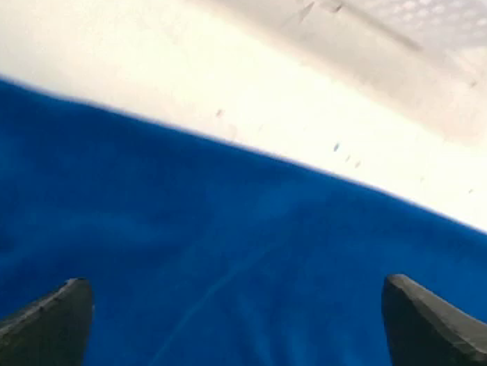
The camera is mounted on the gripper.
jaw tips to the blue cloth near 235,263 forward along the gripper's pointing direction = 8.3 cm
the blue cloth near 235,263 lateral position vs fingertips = Left: 0.8 cm
